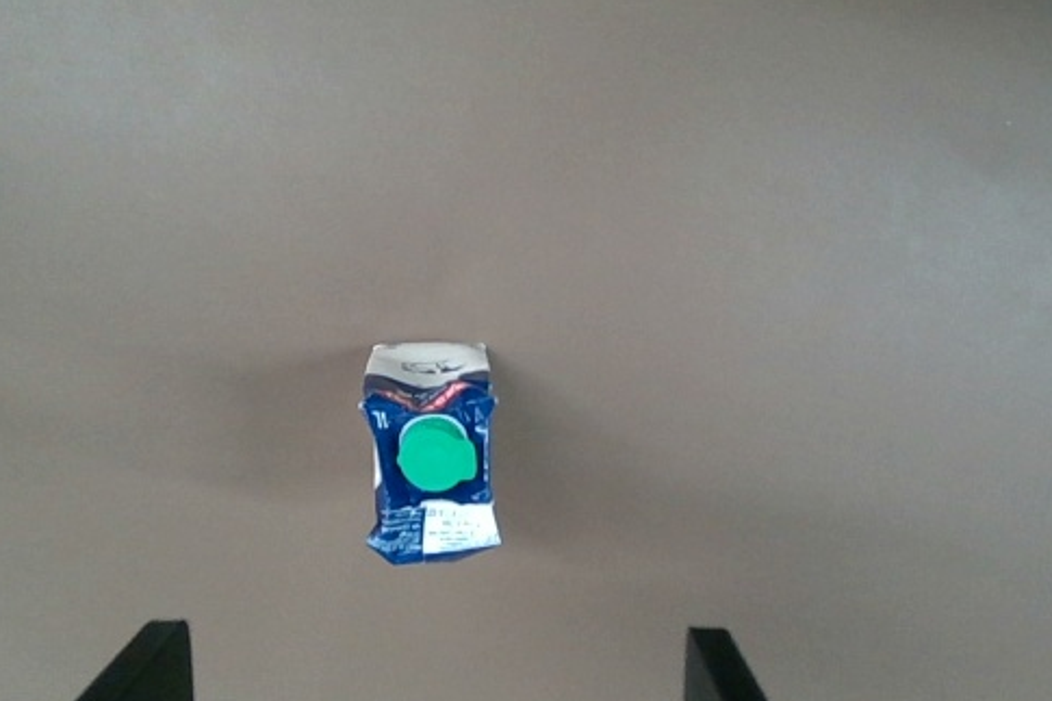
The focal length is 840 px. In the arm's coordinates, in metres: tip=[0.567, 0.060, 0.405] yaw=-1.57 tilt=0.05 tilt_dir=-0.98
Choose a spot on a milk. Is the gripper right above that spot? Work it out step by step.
Milk: pixel (434, 452)
Spot straight below the gripper: (454, 435)
Offset right in the image: about -0.008 m
Offset up in the image: about -0.008 m
Image right, in the arm's axes = (cos(yaw), sin(yaw)) = (cos(-1.57), sin(-1.57)) = (0.001, -1.000)
Image up, in the arm's axes = (-sin(yaw), cos(yaw)) = (1.000, 0.001)
Move = offset right * image right + offset up * image up = -0.008 * (0.001, -1.000) + (-0.008) * (1.000, 0.001) = (-0.008, 0.008) m
New position = tip + move = (0.567, 0.060) + (-0.008, 0.008) = (0.559, 0.068) m
Length of the move = sqrt((-0.008)^2 + 0.008^2) = 0.011 m
Lined up (within 0.02 m)? 0.011 < 0.02, so yes
